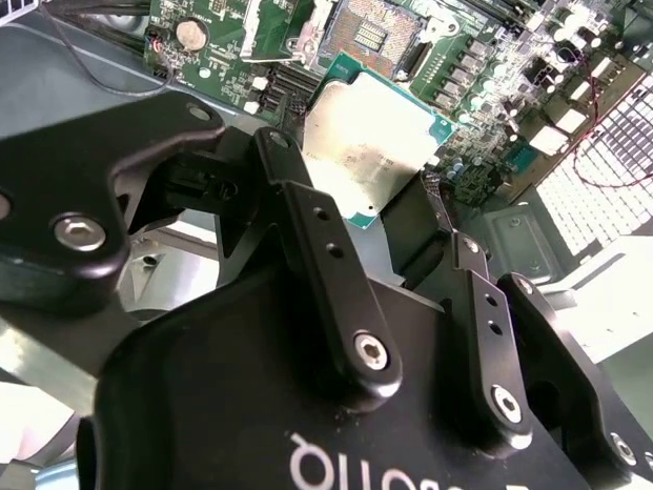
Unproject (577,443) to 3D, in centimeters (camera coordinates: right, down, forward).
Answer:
(5.6, 4.4, 9.2)

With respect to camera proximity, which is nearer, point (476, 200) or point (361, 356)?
point (361, 356)

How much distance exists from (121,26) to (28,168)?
275mm

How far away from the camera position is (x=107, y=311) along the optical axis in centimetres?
6.8

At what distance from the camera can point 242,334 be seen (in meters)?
0.067

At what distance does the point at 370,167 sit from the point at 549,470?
104 millimetres

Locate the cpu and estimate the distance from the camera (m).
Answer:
[368,150], 0.146 m

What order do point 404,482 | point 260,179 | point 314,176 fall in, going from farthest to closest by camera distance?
point 314,176
point 260,179
point 404,482

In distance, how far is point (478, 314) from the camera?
0.094 m

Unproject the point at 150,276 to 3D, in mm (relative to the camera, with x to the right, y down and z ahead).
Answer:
(-171, 30, 403)

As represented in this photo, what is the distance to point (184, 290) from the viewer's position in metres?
0.403

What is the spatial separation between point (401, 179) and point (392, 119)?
0.023m

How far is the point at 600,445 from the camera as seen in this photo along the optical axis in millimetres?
87

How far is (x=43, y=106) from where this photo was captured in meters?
0.298

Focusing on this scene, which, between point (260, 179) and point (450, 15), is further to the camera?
point (450, 15)

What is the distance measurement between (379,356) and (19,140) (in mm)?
72

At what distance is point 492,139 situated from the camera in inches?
13.34

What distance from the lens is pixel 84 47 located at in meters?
0.283
